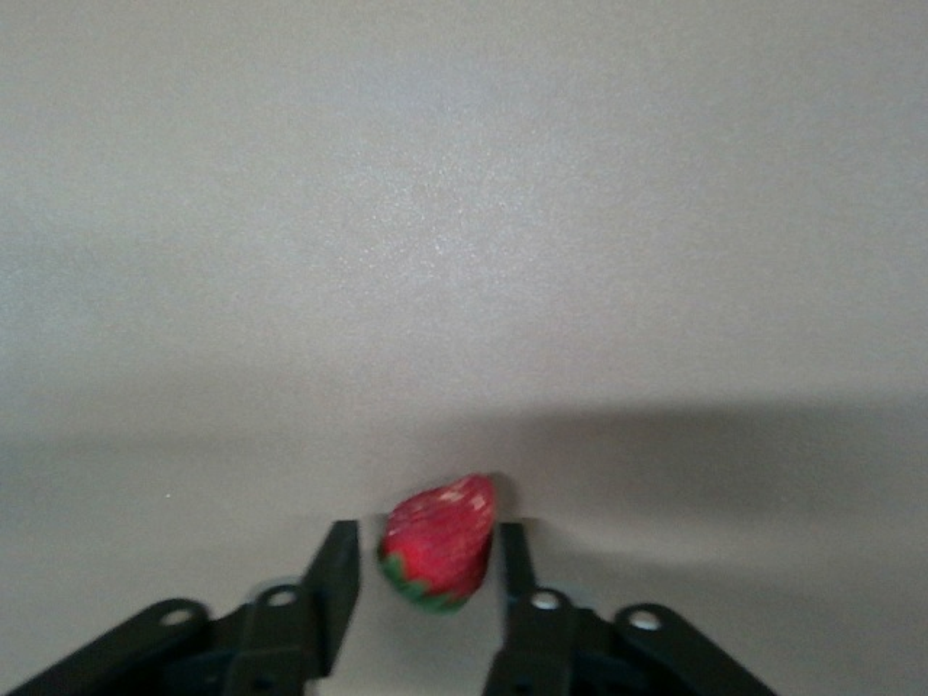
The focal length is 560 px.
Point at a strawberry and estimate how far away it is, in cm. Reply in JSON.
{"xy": [432, 551], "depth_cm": 13.5}
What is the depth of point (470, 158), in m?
0.162
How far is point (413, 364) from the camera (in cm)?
16.8
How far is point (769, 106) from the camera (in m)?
0.148
